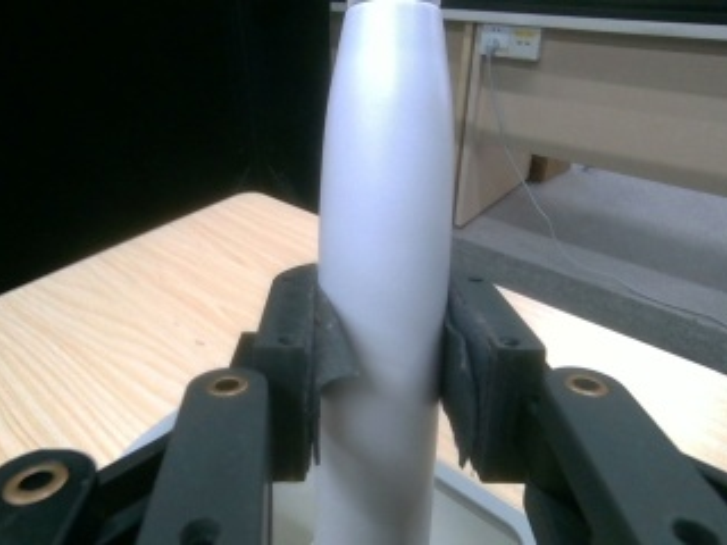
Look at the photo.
Which has the larger depth value, the spot at (621, 169) or the toothbrush handle at (385, 248)?
Answer: The spot at (621, 169).
How far from the toothbrush handle at (385, 248) is the spot at (198, 53)?
Answer: 78.5 cm.
Depth to the spot at (675, 203), please.
Answer: 222.6 cm.
Estimate how far from the lens the spot at (510, 434) is.
Answer: 7.7 cm.
Which one is more in the foreground, the spot at (198, 53) or the spot at (489, 32)?
Answer: The spot at (198, 53).
What's the distance from my viewpoint to the spot at (382, 139)?
Answer: 8.2 cm.
what is distance of the spot at (460, 350) to the camera
Answer: 8.6 cm.
